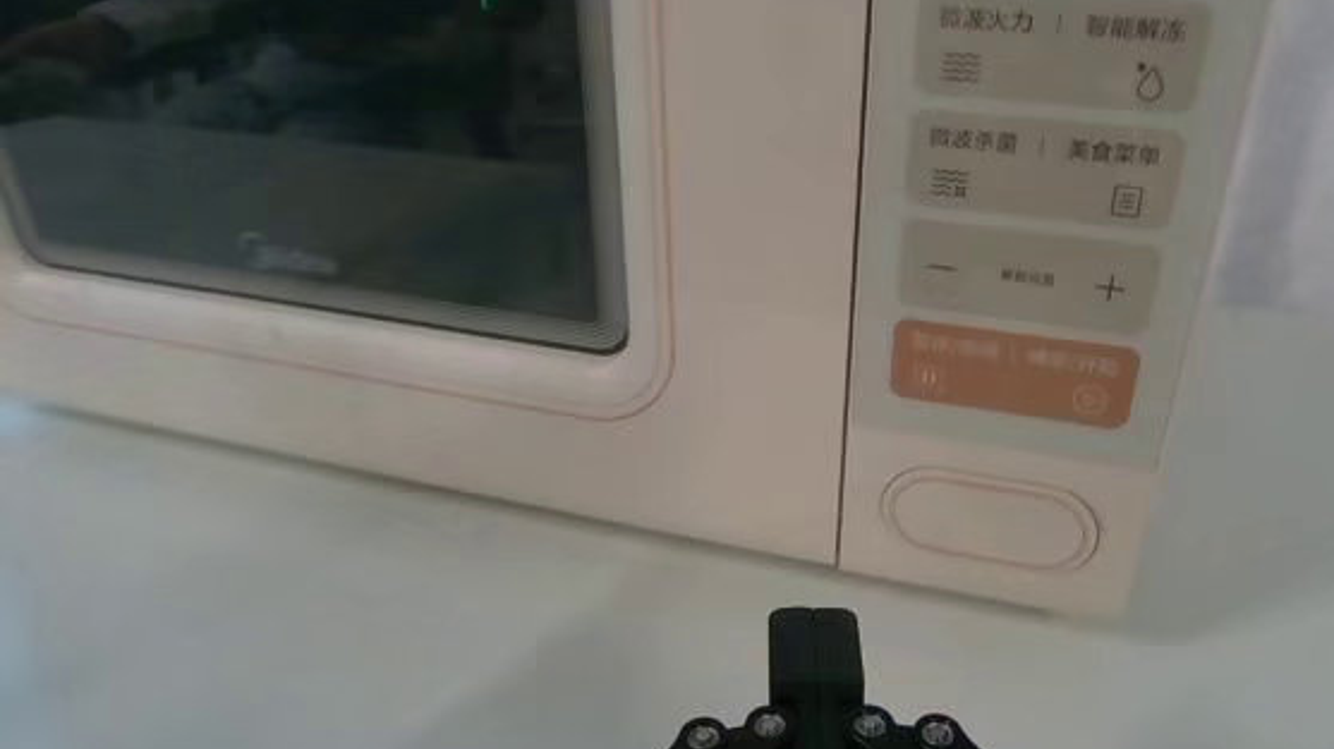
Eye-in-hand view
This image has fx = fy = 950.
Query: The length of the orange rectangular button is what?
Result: 5.9 cm
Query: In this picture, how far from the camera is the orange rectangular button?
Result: 23.4 cm
